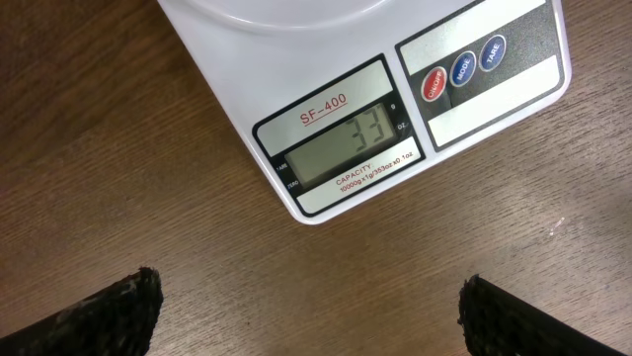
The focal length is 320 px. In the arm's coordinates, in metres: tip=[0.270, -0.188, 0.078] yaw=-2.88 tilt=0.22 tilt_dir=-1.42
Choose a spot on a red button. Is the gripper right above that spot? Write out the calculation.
Red button: pixel (433, 85)
Going straight down, the gripper lands at: (311, 210)
Error right in the picture ≈ 0.056 m
Error up in the picture ≈ 0.063 m
Picture right, in the arm's axes = (cos(yaw), sin(yaw)) = (cos(-2.88), sin(-2.88)) = (-0.966, -0.259)
Picture up, in the arm's axes = (-sin(yaw), cos(yaw)) = (0.259, -0.966)
Move = error right × picture right + error up × picture up = 0.056 × (-0.966, -0.259) + 0.063 × (0.259, -0.966) = (-0.038, -0.075) m
Target = tip + move = (0.270, -0.188) + (-0.038, -0.075) = (0.232, -0.263) m
Distance to move = √((-0.038)² + (-0.075)²) = 0.084 m
Lined up (within 0.02 m)? 0.084 ≥ 0.02, so no
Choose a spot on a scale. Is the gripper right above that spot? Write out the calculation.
Scale: pixel (362, 85)
Going straight down, the gripper lands at: (311, 210)
Error right in the picture ≈ 0.023 m
Error up in the picture ≈ 0.062 m
Picture right, in the arm's axes = (cos(yaw), sin(yaw)) = (cos(-2.88), sin(-2.88)) = (-0.966, -0.259)
Picture up, in the arm's axes = (-sin(yaw), cos(yaw)) = (0.259, -0.966)
Move = error right × picture right + error up × picture up = 0.023 × (-0.966, -0.259) + 0.062 × (0.259, -0.966) = (-0.006, -0.066) m
Target = tip + move = (0.270, -0.188) + (-0.006, -0.066) = (0.264, -0.254) m
Distance to move = √((-0.006)² + (-0.066)²) = 0.066 m
Lined up (within 0.02 m)? 0.066 ≥ 0.02, so no
